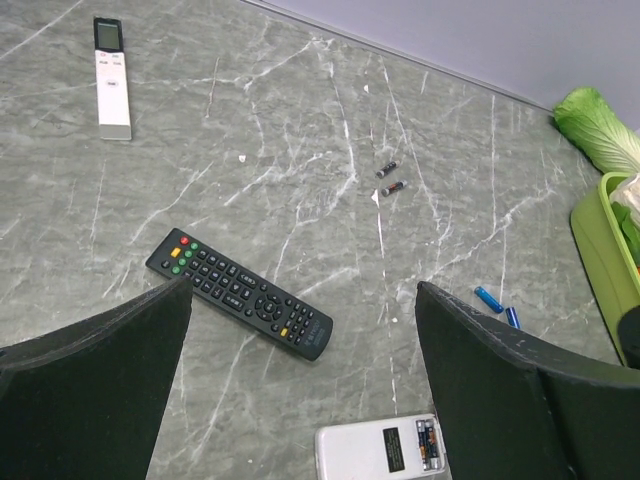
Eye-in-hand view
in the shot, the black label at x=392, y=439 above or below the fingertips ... Below
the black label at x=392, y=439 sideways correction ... 3.0 in right
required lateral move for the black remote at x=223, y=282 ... Left
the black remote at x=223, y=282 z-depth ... 14.6 in
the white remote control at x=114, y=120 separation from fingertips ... 13.7 in
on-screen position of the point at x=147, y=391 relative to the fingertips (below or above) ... Below
